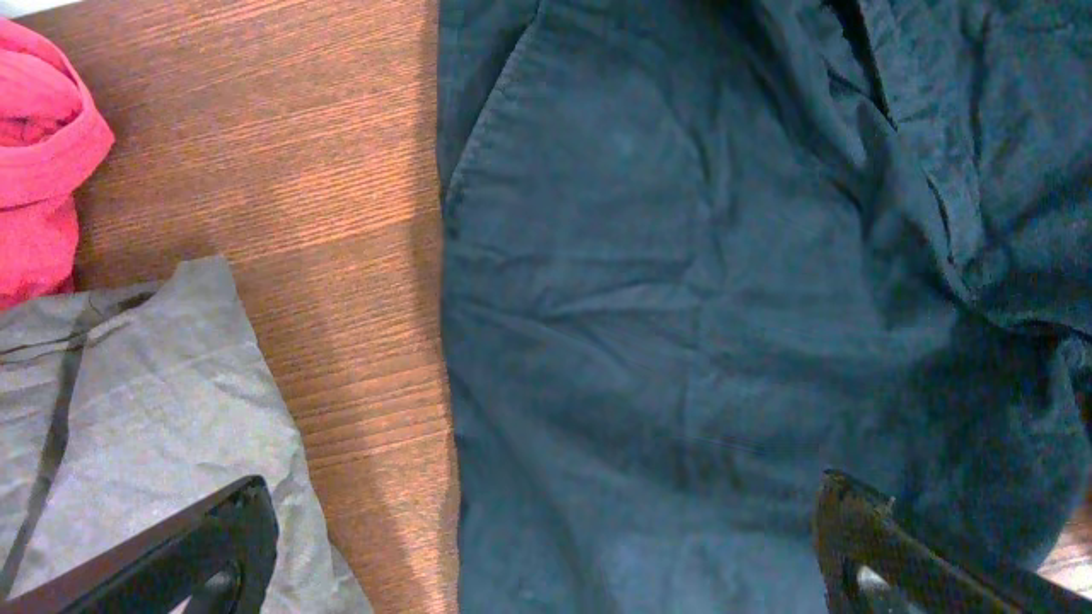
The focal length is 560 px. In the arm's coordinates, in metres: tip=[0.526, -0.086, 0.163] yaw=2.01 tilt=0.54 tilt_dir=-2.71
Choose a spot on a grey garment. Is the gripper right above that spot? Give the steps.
Grey garment: at (145, 417)
Where the gripper would land: (542, 409)
Offset right in the picture ~ -0.157 m
Offset up in the picture ~ 0.001 m
Picture right, in the arm's axes = (cos(yaw), sin(yaw)) = (cos(2.01), sin(2.01)) = (-0.425, 0.905)
Picture up, in the arm's axes = (-sin(yaw), cos(yaw)) = (-0.905, -0.425)
Move = offset right * picture right + offset up * picture up = -0.157 * (-0.425, 0.905) + 0.001 * (-0.905, -0.425) = (0.066, -0.143) m
New position = tip + move = (0.526, -0.086) + (0.066, -0.143) = (0.592, -0.229) m
Distance to move = sqrt(0.066**2 + (-0.143)**2) = 0.157 m
Lined up (within 0.02 m)? 0.157 >= 0.02, so no
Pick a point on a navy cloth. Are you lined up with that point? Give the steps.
Navy cloth: at (768, 185)
Where the gripper would land: (542, 409)
Offset right in the picture ~ 0.110 m
Offset up in the picture ~ 0.110 m
Picture right, in the arm's axes = (cos(yaw), sin(yaw)) = (cos(2.01), sin(2.01)) = (-0.425, 0.905)
Picture up, in the arm's axes = (-sin(yaw), cos(yaw)) = (-0.905, -0.425)
Move = offset right * picture right + offset up * picture up = 0.110 * (-0.425, 0.905) + 0.110 * (-0.905, -0.425) = (-0.146, 0.053) m
New position = tip + move = (0.526, -0.086) + (-0.146, 0.053) = (0.380, -0.033) m
Distance to move = sqrt((-0.146)**2 + 0.053**2) = 0.155 m
Lined up (within 0.02 m)? 0.155 >= 0.02, so no
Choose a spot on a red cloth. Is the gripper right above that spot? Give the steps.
Red cloth: at (55, 130)
Where the gripper would land: (542, 409)
Offset right in the picture ~ -0.221 m
Offset up in the picture ~ 0.126 m
Picture right, in the arm's axes = (cos(yaw), sin(yaw)) = (cos(2.01), sin(2.01)) = (-0.425, 0.905)
Picture up, in the arm's axes = (-sin(yaw), cos(yaw)) = (-0.905, -0.425)
Move = offset right * picture right + offset up * picture up = -0.221 * (-0.425, 0.905) + 0.126 * (-0.905, -0.425) = (-0.020, -0.254) m
New position = tip + move = (0.526, -0.086) + (-0.020, -0.254) = (0.506, -0.340) m
Distance to move = sqrt((-0.020)**2 + (-0.254)**2) = 0.255 m
Lined up (within 0.02 m)? 0.255 >= 0.02, so no
